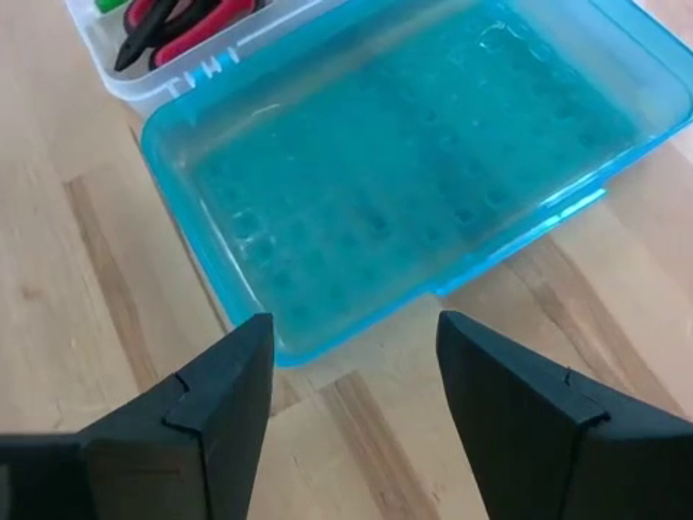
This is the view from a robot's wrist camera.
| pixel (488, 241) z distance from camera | 20.5 centimeters |
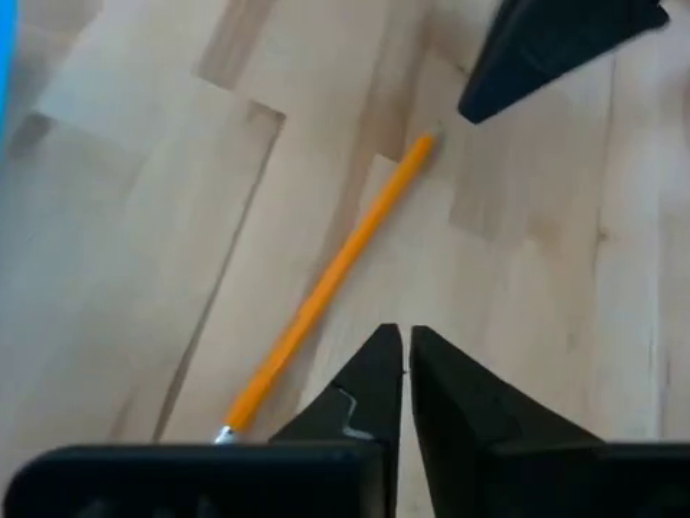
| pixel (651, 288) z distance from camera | 25.6 centimeters |
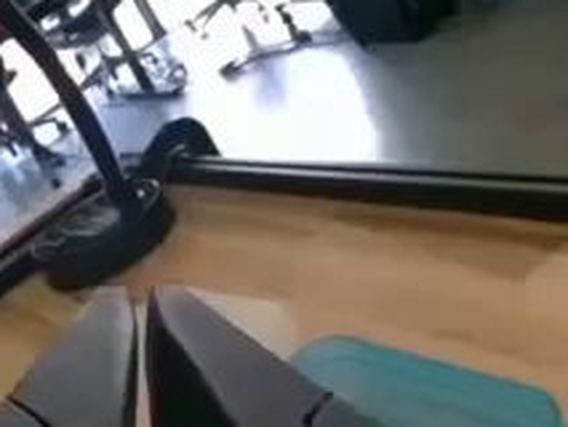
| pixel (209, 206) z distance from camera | 70.4 centimeters |
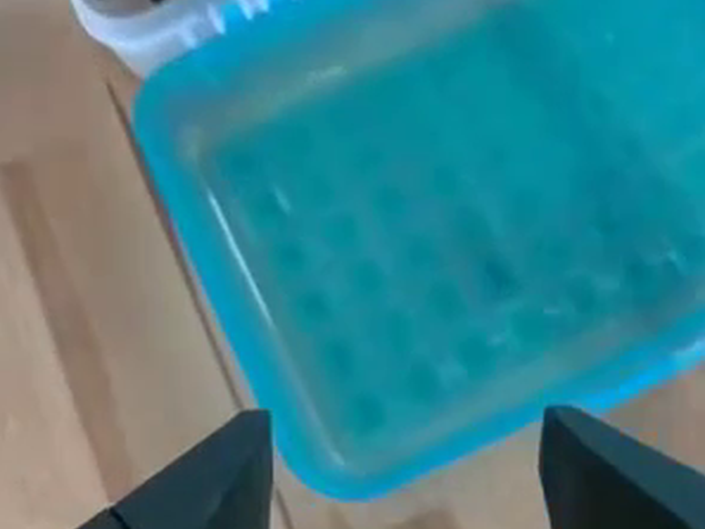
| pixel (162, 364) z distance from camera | 22.3 centimeters |
